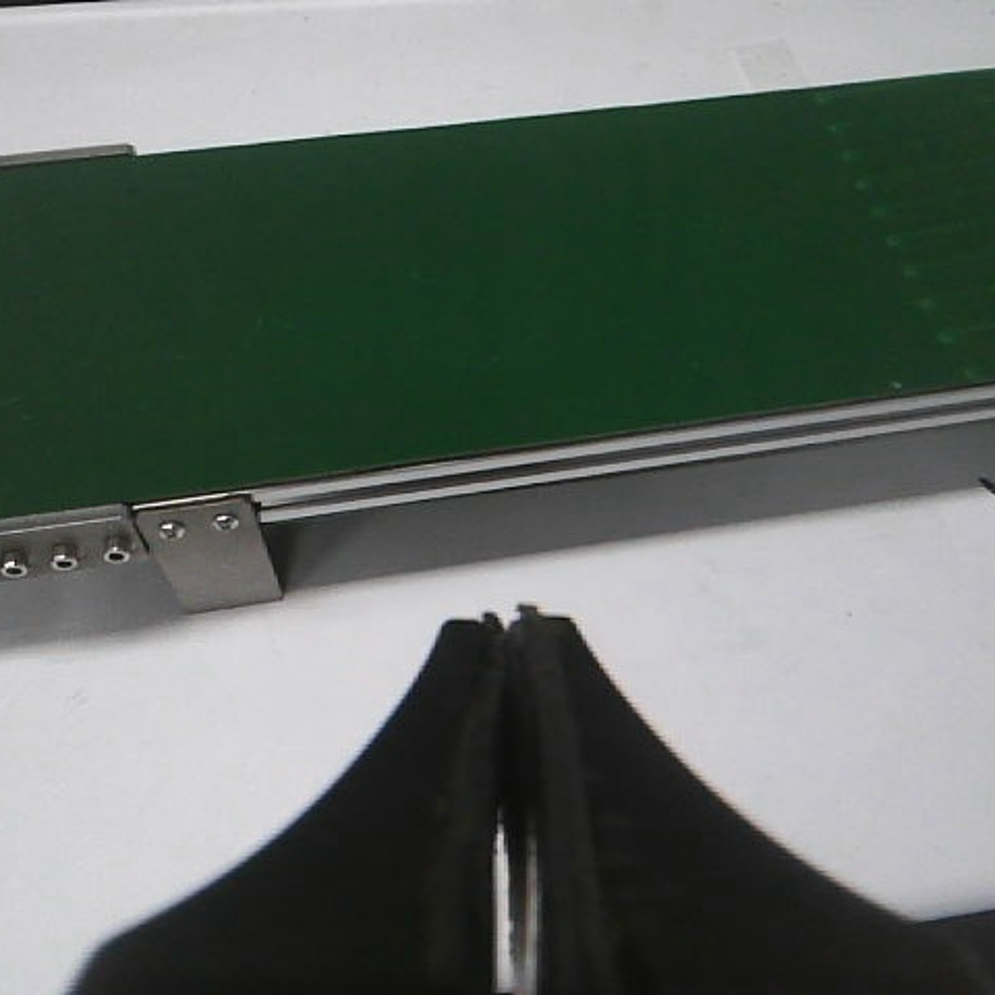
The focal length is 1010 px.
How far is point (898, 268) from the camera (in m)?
0.358
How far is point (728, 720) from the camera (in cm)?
34.2
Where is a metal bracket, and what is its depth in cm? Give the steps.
Pixel: (206, 539)
Opposite edges: (154, 561), (264, 543)
Size in pixels = √((264 − 154)² + (561 − 543)²) = 111 px
Real size ≈ 3.4 cm
Distance = focal length × real size ÷ size in pixels = 1010 × 3.4 ÷ 111 = 30.9 cm
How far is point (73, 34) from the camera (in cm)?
52.3
